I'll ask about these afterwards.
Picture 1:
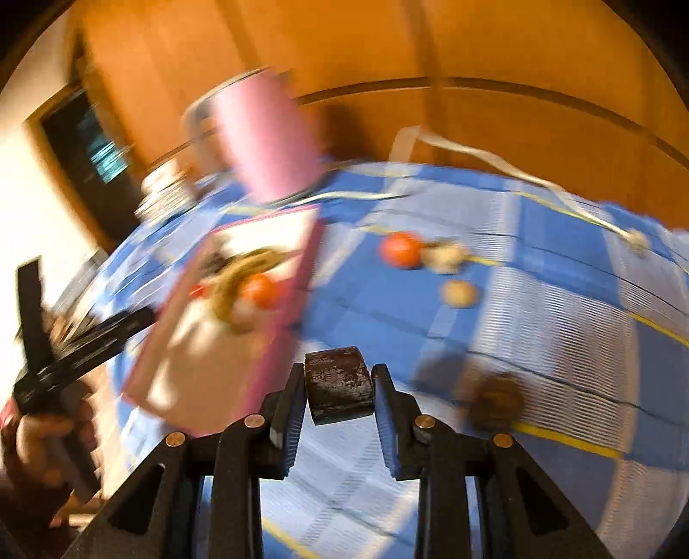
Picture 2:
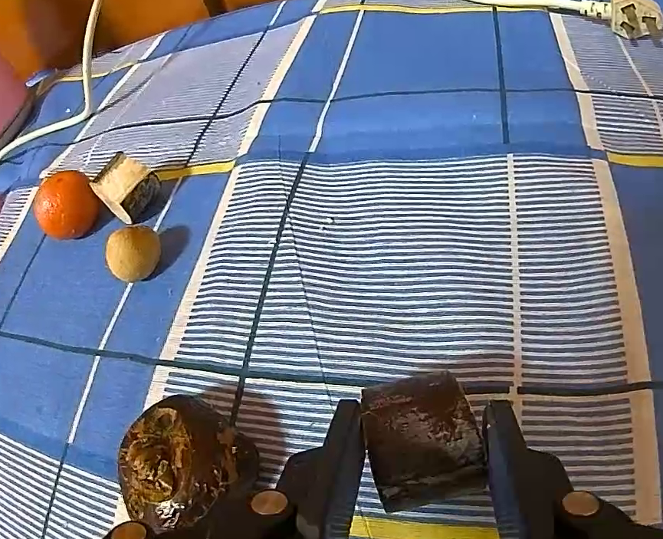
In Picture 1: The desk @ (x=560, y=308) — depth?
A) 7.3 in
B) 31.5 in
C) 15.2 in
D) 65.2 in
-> A
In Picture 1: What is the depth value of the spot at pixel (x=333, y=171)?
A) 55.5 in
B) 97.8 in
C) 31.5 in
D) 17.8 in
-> D
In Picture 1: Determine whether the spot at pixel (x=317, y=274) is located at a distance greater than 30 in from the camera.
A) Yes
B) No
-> B
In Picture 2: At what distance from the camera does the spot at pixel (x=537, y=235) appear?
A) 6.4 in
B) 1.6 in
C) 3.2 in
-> A
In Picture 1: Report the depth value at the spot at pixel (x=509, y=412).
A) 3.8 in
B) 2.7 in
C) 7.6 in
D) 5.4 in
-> D
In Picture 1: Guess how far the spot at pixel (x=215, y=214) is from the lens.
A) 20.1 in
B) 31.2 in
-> A
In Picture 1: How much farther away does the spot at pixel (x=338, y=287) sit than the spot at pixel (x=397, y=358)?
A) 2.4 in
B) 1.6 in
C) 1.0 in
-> A
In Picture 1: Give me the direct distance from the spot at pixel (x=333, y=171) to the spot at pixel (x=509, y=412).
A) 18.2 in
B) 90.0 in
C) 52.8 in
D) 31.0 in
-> A
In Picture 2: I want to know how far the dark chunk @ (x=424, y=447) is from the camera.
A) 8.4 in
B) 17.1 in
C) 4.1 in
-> C
